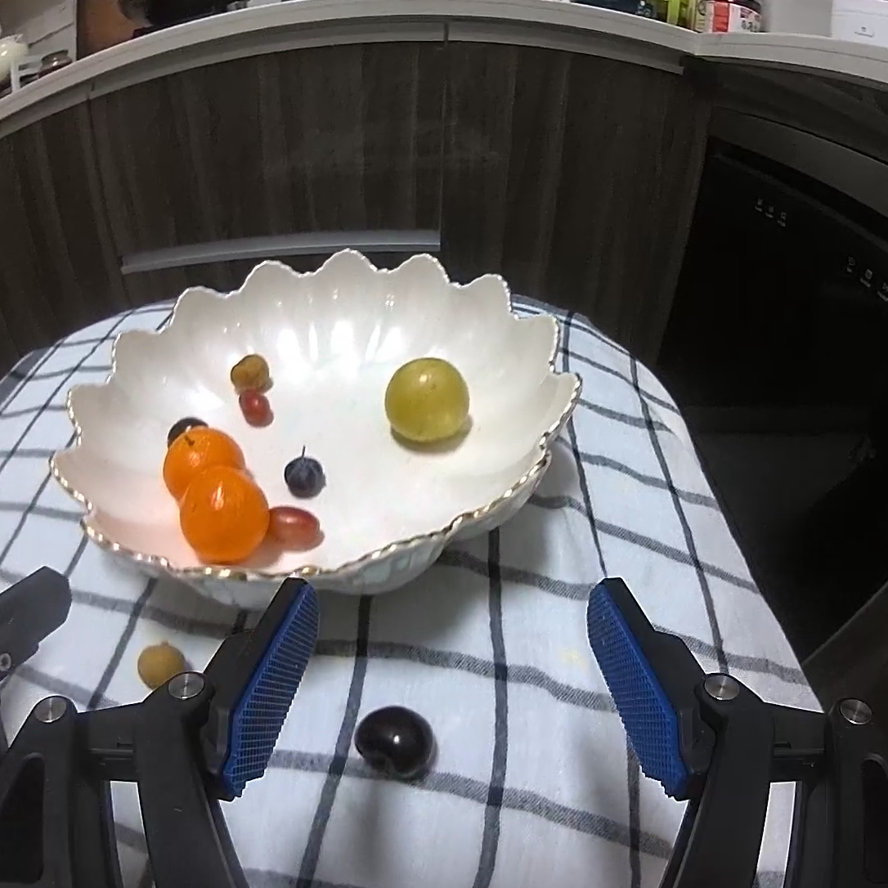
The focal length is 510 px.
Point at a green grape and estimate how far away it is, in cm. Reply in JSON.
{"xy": [425, 400], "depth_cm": 26.9}
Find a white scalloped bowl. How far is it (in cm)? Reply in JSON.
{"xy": [334, 329], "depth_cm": 35.7}
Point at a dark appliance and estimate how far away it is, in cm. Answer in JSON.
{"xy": [856, 329], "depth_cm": 36.7}
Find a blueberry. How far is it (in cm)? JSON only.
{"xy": [393, 736], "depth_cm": 15.6}
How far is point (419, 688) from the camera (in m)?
0.191
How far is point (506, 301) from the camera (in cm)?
31.1
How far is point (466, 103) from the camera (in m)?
0.605
